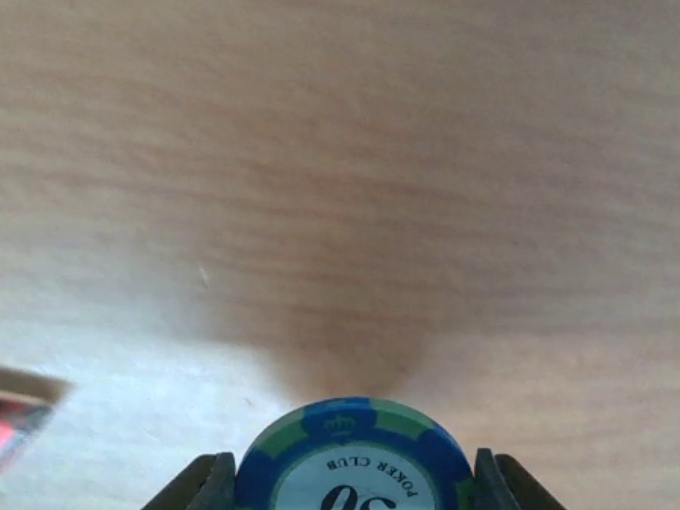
The distance between the lens and the spot at pixel (373, 320) is 12.3cm.
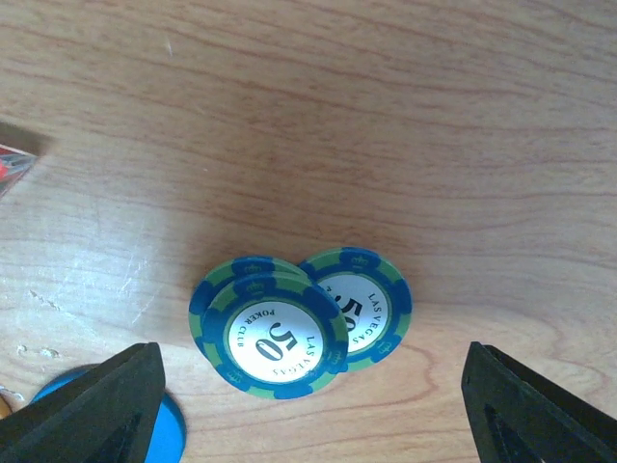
The distance between the lens and the spot at pixel (261, 294) is 9.7cm.
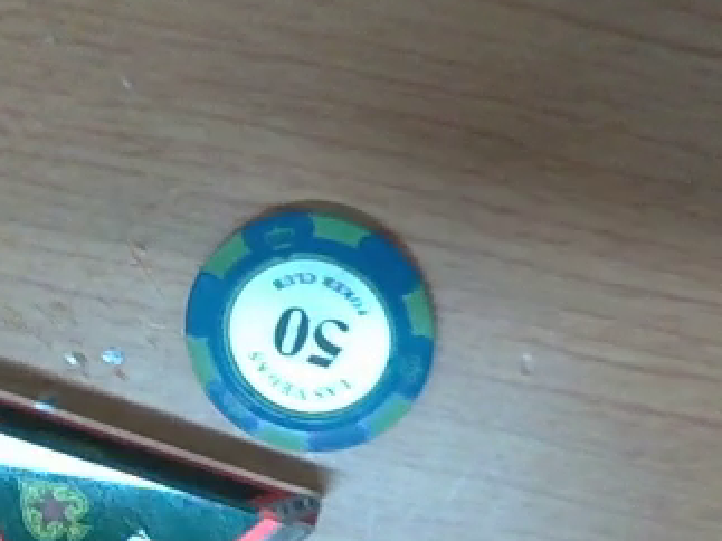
The distance between the lens and the spot at pixel (508, 430) is 14.4cm.
